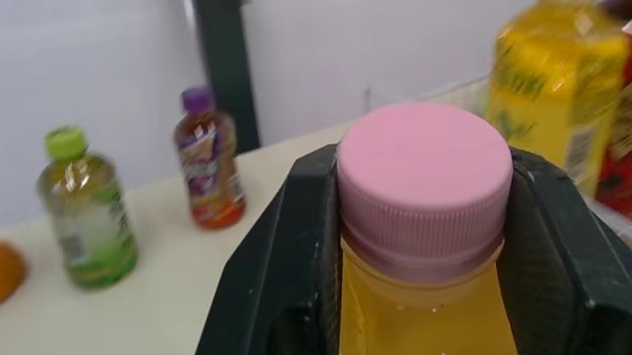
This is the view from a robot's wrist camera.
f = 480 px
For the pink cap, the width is three centimetres.
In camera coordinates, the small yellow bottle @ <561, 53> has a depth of twenty-two centimetres.
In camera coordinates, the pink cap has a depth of eight centimetres.
